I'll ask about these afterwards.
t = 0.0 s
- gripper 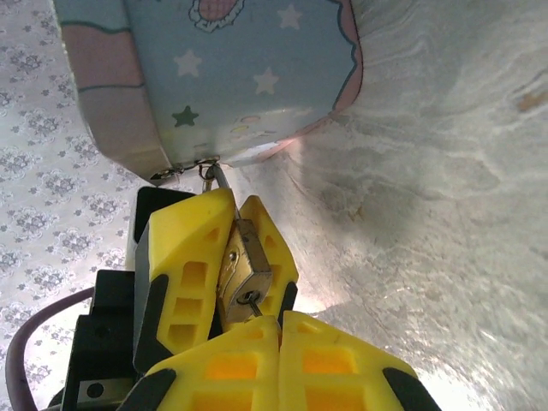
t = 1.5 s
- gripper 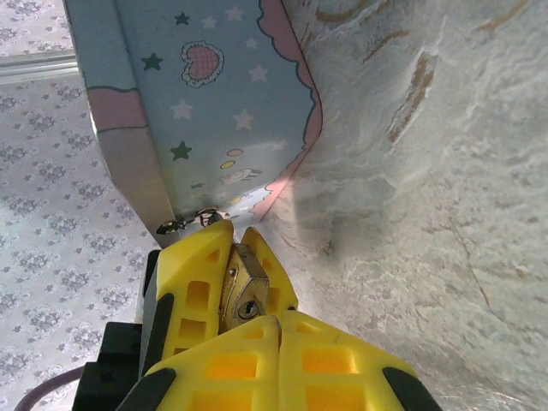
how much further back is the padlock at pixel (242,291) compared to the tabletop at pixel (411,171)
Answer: Just about 1.1 in.
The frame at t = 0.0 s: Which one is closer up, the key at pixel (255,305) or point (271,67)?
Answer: Point (271,67), it seems.
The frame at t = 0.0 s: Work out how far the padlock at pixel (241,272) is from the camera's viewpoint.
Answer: Looks like 4.0 in.
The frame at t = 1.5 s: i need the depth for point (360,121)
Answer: Depth: 3.9 in.
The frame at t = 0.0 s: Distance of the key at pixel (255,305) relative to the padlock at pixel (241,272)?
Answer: They're about 0.5 in apart.
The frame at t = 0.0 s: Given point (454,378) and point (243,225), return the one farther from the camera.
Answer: My answer is point (243,225).
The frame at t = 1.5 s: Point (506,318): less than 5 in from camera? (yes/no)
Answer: yes
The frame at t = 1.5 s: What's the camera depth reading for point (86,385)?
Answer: It's about 5.4 in away.
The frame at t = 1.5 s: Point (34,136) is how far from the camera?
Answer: About 27.0 in.
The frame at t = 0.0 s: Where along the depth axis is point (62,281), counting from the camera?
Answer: About 25.0 in from the camera.
